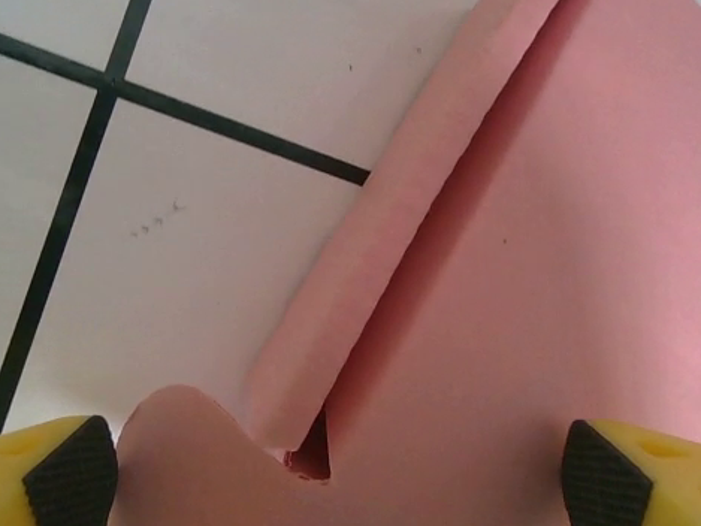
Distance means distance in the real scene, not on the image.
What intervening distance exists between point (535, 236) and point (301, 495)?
2.18 inches

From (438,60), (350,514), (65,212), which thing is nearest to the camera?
(350,514)

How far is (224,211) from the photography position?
0.123 meters

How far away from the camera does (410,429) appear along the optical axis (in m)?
0.093

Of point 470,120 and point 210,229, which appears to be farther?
point 210,229

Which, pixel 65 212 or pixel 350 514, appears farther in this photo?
pixel 65 212

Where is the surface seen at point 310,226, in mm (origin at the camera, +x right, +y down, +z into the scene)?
(-9, -8, 129)

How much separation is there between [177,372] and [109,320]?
0.017 meters

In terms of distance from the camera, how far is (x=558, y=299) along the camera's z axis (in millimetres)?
100

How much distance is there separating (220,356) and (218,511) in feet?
0.120

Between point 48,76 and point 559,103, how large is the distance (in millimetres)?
95

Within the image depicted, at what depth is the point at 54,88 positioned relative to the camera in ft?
0.363

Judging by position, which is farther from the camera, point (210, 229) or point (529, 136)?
point (210, 229)

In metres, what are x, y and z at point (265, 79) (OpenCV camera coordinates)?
(-0.018, -0.039, 0.123)

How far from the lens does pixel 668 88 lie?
4.14 inches

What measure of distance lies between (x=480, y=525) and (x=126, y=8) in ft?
0.377

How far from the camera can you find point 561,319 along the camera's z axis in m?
0.100

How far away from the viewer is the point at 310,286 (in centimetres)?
11.8

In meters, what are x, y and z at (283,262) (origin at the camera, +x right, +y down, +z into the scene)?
(-0.015, 0.000, 0.128)

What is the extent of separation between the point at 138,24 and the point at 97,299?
0.183 ft

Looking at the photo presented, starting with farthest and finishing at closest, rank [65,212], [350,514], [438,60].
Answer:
[438,60]
[65,212]
[350,514]

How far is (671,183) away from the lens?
0.106 metres

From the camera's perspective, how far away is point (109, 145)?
0.115 meters
